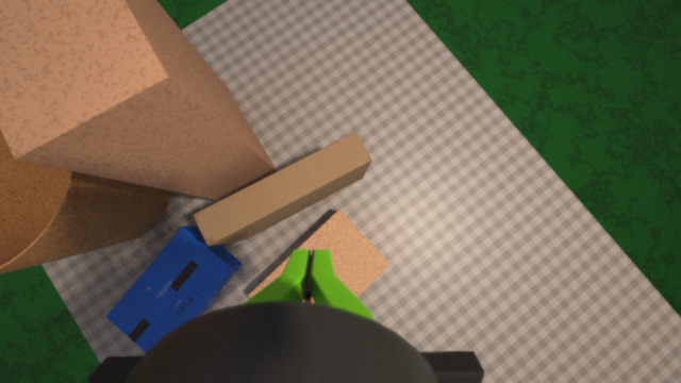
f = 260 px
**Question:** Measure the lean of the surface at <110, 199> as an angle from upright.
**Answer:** Roughly 7 degrees.

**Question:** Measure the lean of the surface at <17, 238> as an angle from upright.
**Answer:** Roughly 8 degrees.

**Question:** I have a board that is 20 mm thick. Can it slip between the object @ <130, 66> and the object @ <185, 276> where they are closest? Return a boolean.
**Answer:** True

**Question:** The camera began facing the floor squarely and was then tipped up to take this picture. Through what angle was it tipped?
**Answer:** Roughly 7 degrees.

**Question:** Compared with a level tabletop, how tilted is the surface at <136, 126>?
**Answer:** Roughly 90 degrees.

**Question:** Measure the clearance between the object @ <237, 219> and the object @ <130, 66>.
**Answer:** Roughly 22 mm.

